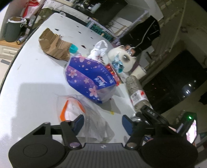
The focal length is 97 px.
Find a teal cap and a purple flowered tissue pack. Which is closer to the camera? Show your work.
Teal cap: pixel (73, 48), depth ≈ 30.4 cm
Purple flowered tissue pack: pixel (87, 76), depth ≈ 19.7 cm
Depths: 19.7 < 30.4
Closer to the camera: purple flowered tissue pack
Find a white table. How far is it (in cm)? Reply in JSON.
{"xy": [32, 80], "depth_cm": 14.4}
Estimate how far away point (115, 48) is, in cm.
52.2
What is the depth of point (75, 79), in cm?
20.1
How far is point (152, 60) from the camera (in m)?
1.645
